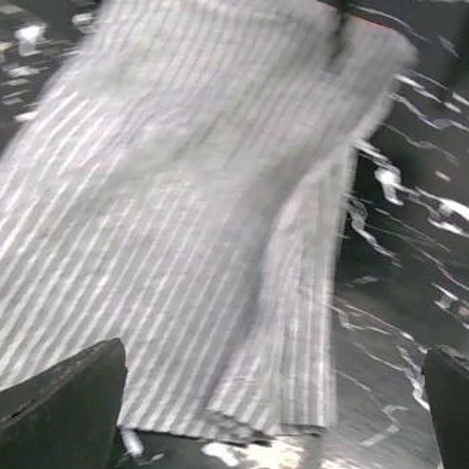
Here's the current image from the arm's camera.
The horizontal offset in the image from the tool tip to the cloth at 161,213 is 2 in left.
The cloth at 161,213 lies ahead of the gripper tips, along the gripper axis, by 4 in.
